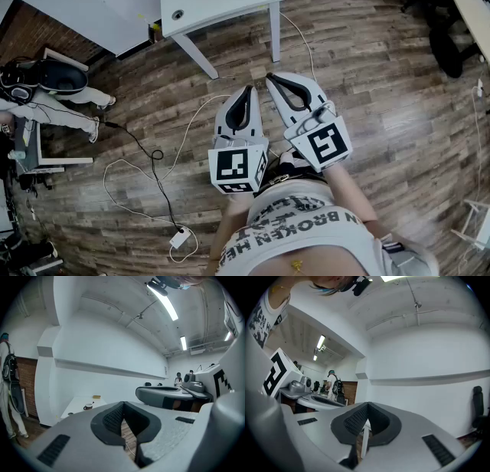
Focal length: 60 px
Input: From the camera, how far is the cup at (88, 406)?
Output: 25 inches
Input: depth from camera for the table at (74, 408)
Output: 22 inches
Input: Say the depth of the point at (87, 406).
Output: 24 inches
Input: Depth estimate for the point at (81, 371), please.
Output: 45 inches
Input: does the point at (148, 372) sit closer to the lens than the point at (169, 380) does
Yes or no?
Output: yes
